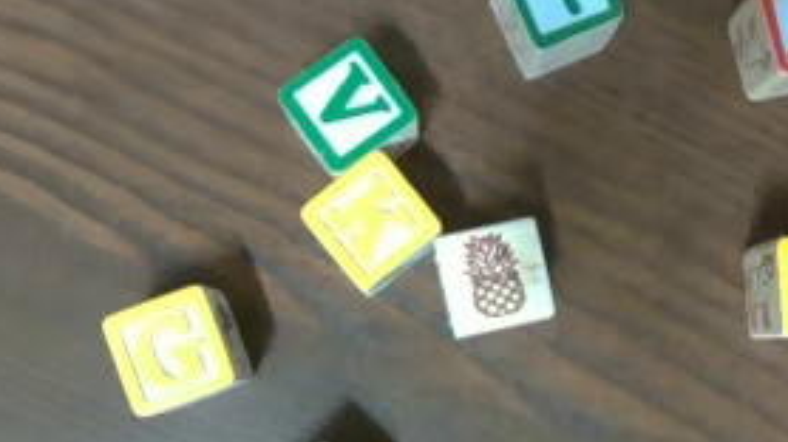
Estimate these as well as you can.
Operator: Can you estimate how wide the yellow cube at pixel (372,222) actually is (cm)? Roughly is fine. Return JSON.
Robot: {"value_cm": 3}
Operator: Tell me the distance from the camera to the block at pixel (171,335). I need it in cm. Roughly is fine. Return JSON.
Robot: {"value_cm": 26}
